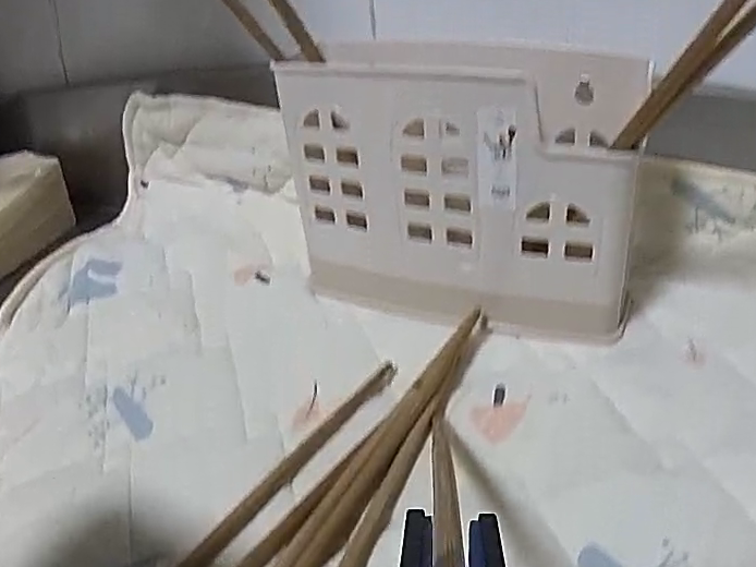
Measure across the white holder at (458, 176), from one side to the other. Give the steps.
True span ≈ 15.4 cm
Edges: (434, 317), (465, 44)
Apparent span = √((465 - 434)² + (317 - 44)²) = 275 px
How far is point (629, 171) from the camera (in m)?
0.293
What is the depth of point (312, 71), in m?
0.312
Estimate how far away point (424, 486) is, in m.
0.279
